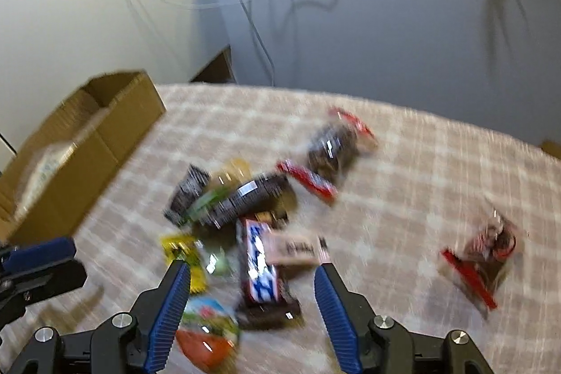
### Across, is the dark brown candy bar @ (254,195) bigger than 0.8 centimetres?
Yes

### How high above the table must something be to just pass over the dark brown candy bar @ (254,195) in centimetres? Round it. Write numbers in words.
Three centimetres

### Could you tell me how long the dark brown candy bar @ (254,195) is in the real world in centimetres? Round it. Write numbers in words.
Seven centimetres

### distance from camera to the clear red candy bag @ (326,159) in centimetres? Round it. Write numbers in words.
Twenty-one centimetres

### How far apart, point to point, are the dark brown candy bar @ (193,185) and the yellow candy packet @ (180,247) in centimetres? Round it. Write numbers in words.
Six centimetres

